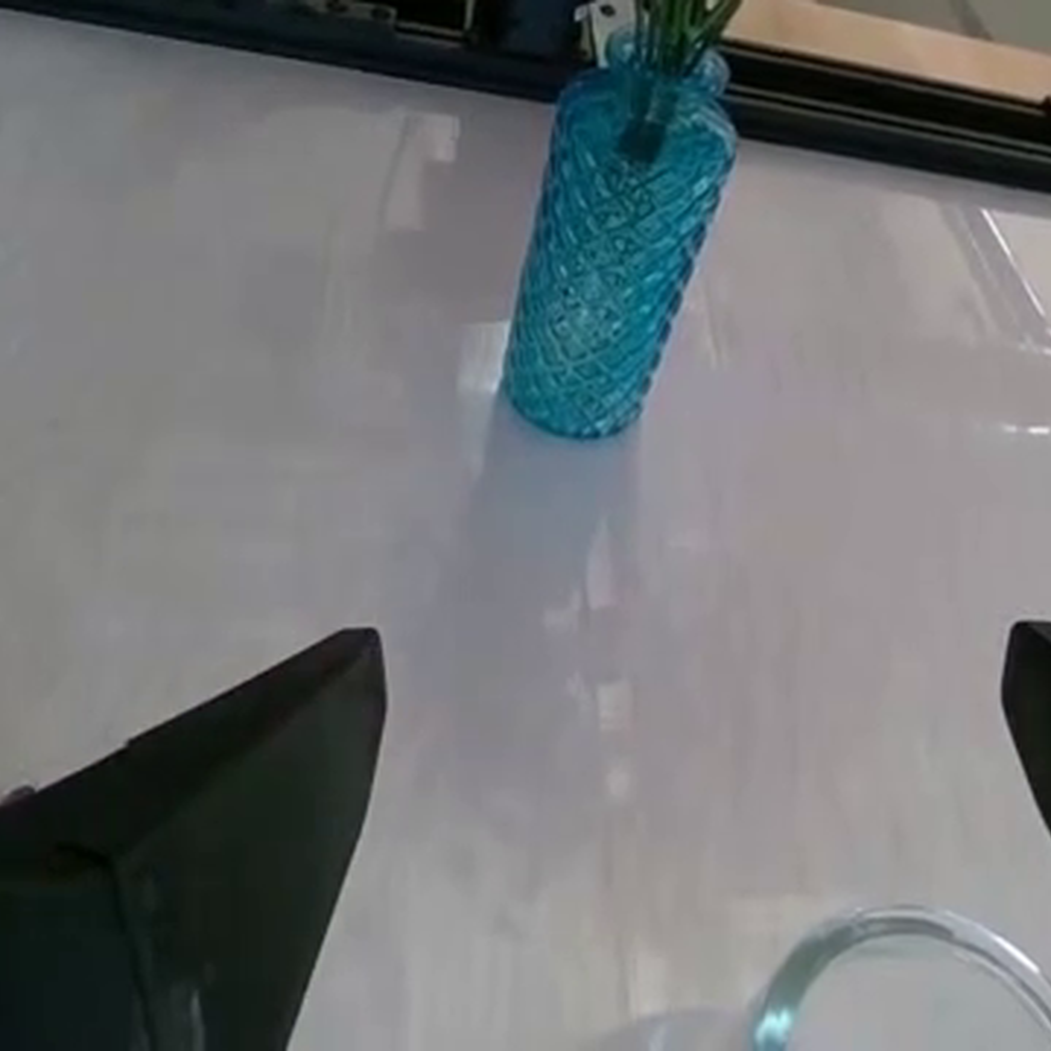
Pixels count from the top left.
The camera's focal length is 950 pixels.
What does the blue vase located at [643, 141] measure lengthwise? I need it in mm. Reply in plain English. close to 127 millimeters
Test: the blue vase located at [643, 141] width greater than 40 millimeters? yes
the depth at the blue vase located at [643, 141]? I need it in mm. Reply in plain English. Close to 274 millimeters.
